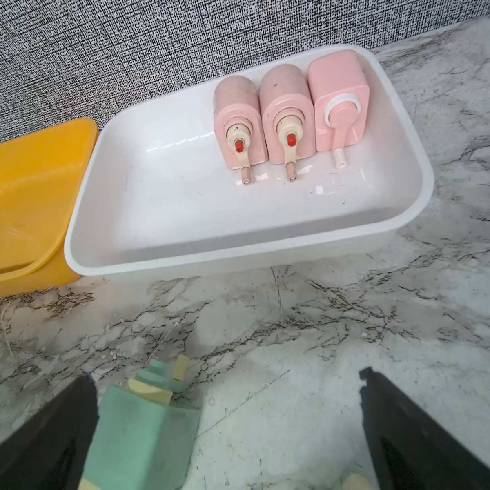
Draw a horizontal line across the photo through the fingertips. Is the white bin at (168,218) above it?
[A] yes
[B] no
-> A
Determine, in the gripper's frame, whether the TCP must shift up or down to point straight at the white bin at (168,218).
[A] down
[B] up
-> A
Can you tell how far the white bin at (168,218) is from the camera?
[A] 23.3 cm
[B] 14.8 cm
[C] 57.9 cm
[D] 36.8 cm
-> D
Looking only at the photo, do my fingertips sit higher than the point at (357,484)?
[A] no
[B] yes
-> B
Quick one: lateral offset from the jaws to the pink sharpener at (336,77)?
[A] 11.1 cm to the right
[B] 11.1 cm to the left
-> A
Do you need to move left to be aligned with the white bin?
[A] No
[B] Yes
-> B
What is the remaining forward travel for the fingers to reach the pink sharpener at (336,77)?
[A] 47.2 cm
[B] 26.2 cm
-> B
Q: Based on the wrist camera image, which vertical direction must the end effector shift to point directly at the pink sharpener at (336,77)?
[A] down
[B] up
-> B
